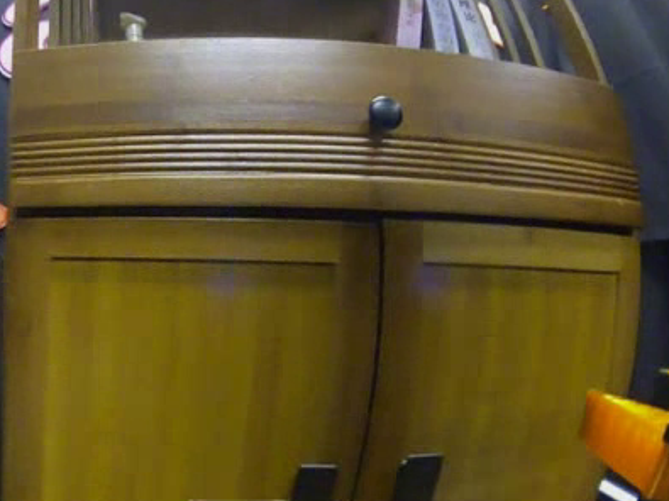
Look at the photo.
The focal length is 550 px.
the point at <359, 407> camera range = 36.6 cm
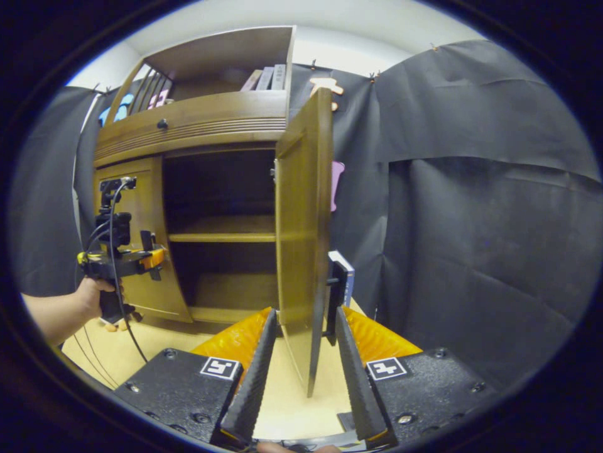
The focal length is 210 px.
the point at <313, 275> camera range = 16.2 cm
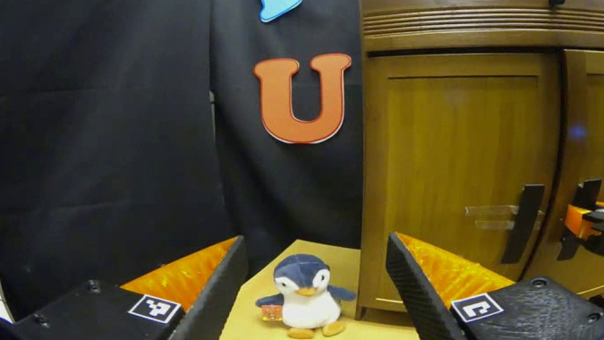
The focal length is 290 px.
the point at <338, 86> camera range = 74.9 cm
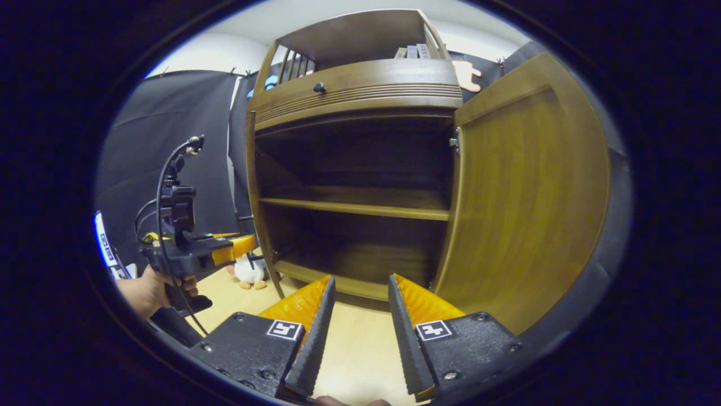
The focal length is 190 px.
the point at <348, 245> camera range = 74.8 cm
